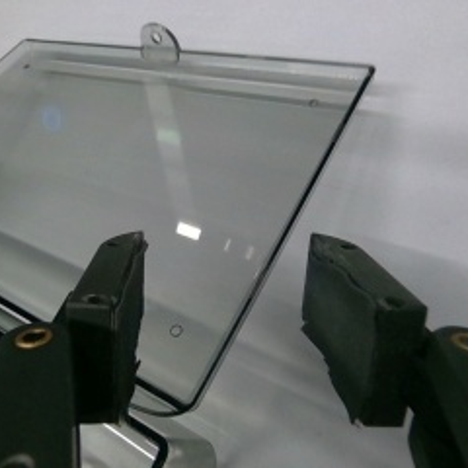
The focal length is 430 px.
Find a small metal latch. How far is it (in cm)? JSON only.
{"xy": [158, 43], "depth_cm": 20.6}
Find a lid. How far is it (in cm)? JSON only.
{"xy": [102, 141], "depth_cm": 19.7}
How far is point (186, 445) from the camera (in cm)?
12.2
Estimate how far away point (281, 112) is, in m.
0.165
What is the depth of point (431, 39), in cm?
15.3
